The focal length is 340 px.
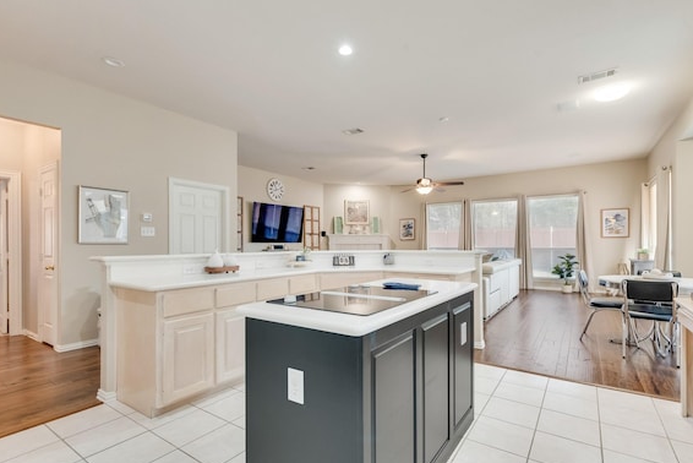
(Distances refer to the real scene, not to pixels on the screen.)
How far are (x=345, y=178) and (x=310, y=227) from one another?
1.62 metres

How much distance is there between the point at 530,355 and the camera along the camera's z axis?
3.48 metres

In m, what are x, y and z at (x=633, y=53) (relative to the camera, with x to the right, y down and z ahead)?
(2.58, -1.59, 2.99)

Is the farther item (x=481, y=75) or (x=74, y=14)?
(x=481, y=75)

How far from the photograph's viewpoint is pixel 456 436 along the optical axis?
6.45 ft

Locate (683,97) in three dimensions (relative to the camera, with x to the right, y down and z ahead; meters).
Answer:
(3.98, -1.58, 3.90)

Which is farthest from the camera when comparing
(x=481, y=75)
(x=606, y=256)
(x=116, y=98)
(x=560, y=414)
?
(x=606, y=256)

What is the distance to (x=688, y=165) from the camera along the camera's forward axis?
450 centimetres

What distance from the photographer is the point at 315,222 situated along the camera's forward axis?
9.43m

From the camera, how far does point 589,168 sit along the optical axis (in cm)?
753

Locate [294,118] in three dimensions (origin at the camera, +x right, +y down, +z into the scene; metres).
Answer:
(-0.70, -1.53, 4.69)

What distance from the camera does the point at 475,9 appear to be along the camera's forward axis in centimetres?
245

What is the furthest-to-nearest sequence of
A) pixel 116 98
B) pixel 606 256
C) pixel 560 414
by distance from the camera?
pixel 606 256 → pixel 116 98 → pixel 560 414

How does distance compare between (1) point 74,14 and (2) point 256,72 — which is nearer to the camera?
(1) point 74,14

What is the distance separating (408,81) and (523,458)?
11.0ft

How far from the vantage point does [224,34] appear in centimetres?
285

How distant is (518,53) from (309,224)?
682 centimetres

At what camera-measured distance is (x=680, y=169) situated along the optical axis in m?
4.58

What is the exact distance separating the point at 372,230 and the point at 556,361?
22.5 feet

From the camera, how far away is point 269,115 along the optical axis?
461 centimetres

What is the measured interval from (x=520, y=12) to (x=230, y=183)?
163 inches

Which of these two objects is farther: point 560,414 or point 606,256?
point 606,256

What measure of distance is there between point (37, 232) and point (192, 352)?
3386 millimetres
